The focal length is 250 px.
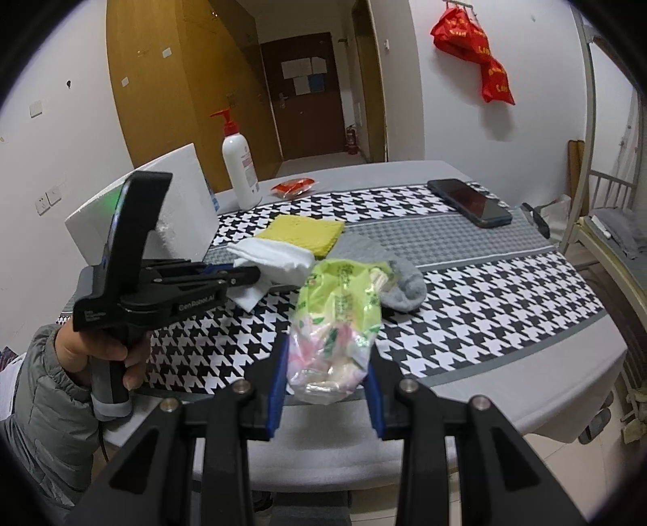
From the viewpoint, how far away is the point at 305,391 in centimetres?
10.0

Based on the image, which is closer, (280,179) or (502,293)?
(502,293)

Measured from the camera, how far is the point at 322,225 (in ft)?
1.07

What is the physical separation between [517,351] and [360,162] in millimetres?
3292

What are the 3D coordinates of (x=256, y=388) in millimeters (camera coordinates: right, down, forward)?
(-24, 40, 79)

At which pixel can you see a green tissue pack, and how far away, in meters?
(337, 323), 0.110 meters

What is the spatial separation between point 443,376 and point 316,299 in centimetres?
12.1

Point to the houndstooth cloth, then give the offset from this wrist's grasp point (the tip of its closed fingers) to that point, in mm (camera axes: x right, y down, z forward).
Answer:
(465, 291), offset (140, -20, 90)

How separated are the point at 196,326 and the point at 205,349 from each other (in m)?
0.04

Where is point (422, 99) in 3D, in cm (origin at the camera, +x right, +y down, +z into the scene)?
(51.9, -92.8, 98.8)

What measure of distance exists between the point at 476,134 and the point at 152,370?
5.445ft

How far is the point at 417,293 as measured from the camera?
0.20 metres

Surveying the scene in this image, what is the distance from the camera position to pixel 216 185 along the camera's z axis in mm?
1408

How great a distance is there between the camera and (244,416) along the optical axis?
6.8 cm

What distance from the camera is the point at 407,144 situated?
1.41 metres

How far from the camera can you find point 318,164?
3.18 metres

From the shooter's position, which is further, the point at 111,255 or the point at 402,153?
the point at 402,153

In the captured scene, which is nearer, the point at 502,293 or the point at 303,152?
the point at 502,293

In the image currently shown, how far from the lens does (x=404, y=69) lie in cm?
104.5
